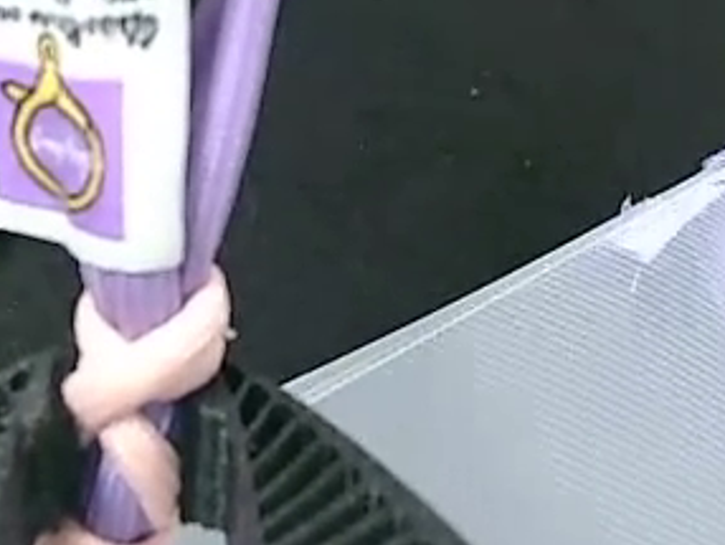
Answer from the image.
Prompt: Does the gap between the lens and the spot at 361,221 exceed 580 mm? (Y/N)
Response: N

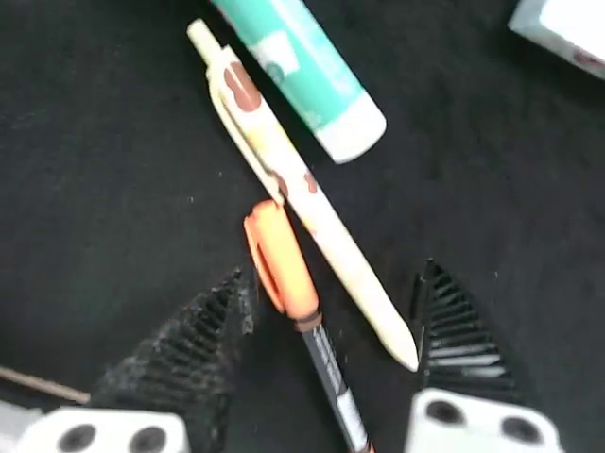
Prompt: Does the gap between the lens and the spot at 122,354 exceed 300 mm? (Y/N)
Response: N

